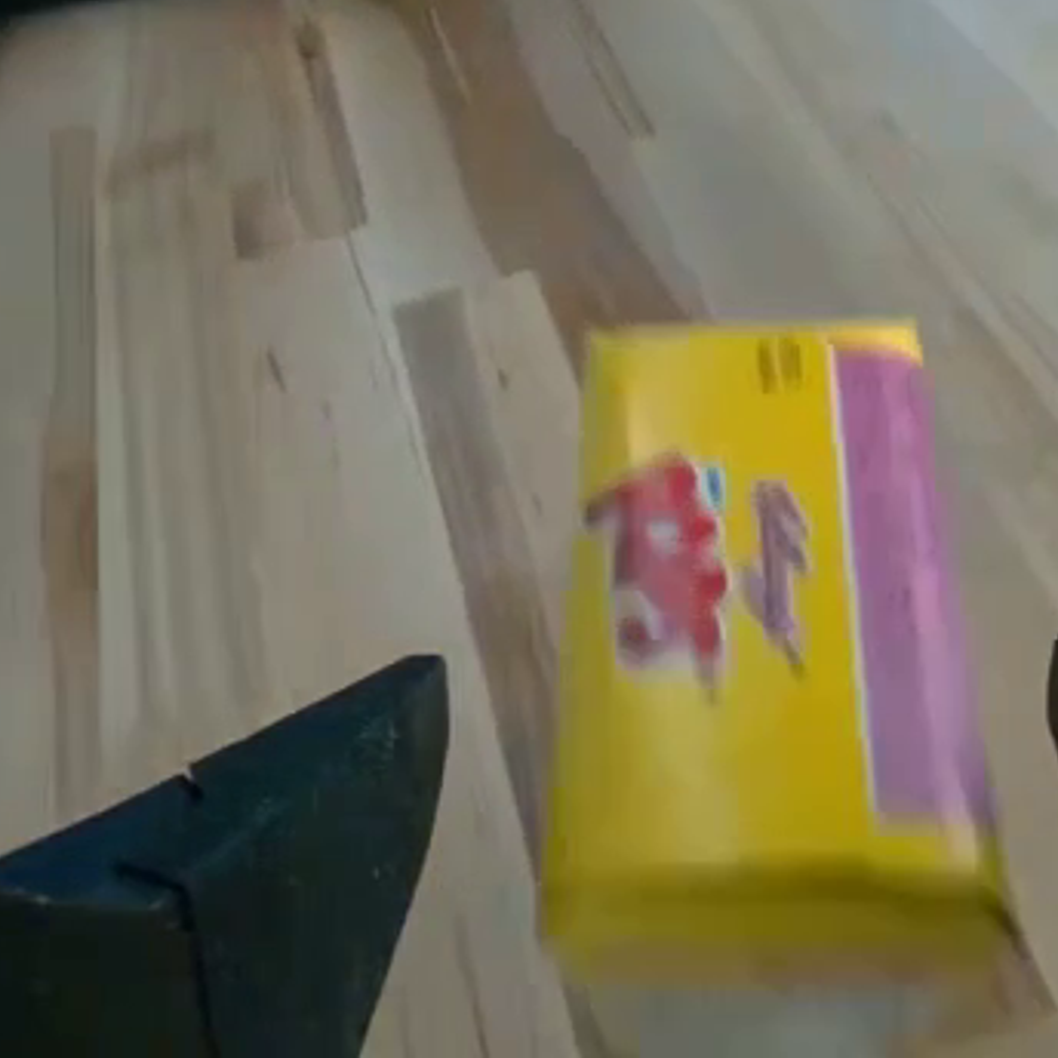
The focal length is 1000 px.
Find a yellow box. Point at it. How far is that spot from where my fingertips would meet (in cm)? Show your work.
Where the fingertips would meet: at (757, 677), depth ≈ 10.9 cm
Yellow box: at (767, 831), depth ≈ 8.6 cm
Ahead = object depth - fingertip depth = 8.6 - 10.9 = -2.3 cm
Right of the fingertips ≈ -0.1 cm
Down from the fingertips ≈ 0.9 cm
Distance = √(ahead² + right² + down²) = √((-2.3)² + (-0.1)² + 0.9²) = 2.5 cm
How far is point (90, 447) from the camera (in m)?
0.28
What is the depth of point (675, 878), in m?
0.09
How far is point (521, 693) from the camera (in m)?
0.23
